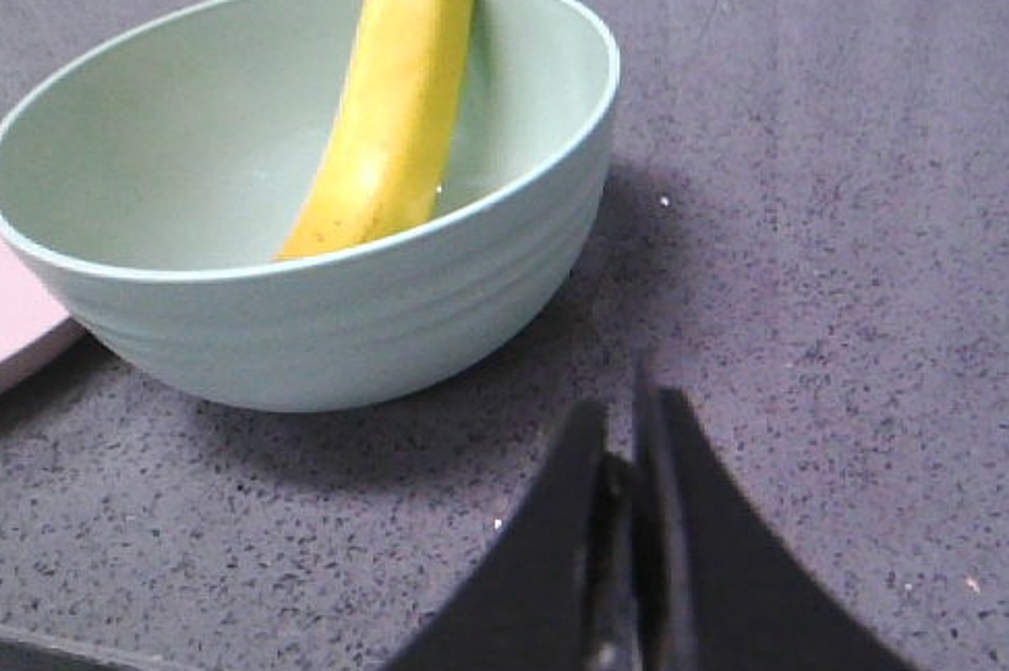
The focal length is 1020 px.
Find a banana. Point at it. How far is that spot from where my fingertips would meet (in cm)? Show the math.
Where the fingertips would meet: at (635, 475), depth ≈ 11.7 cm
Banana: at (388, 152), depth ≈ 36.1 cm
Forward = object depth − fingertip depth = 36.1 − 11.7 = 24.4 cm
Right of the fingertips ≈ -8.1 cm
Down from the fingertips ≈ -4.7 cm
Total distance = √(forward² + right² + down²) = √(24.4² + (-8.1)² + (-4.7)²) = 26.1 cm
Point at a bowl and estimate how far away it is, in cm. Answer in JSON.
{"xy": [148, 179], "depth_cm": 37.6}
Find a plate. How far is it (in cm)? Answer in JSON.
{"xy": [9, 328], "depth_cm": 39.2}
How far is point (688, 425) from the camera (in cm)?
10.3
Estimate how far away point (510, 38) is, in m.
0.402
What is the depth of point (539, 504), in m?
0.088
